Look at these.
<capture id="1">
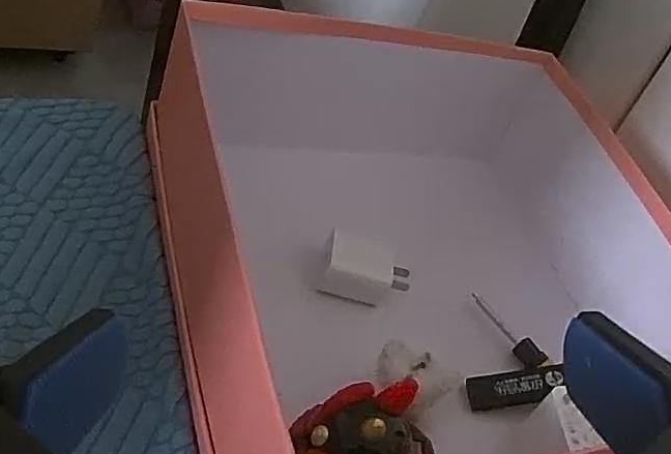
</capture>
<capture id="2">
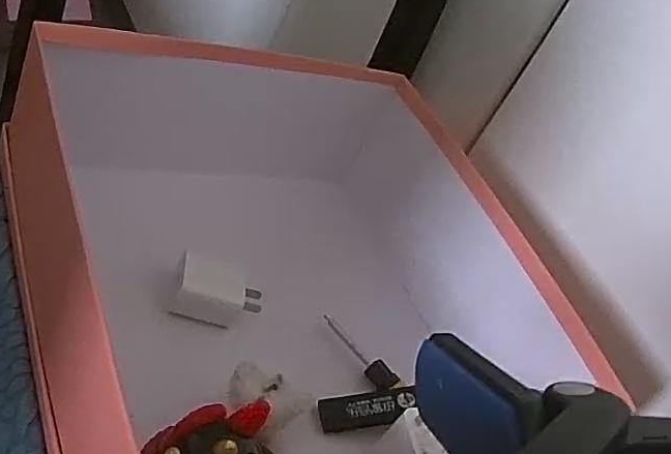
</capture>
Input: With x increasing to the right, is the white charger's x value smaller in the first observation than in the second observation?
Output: No.
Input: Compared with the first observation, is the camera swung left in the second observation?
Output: No.
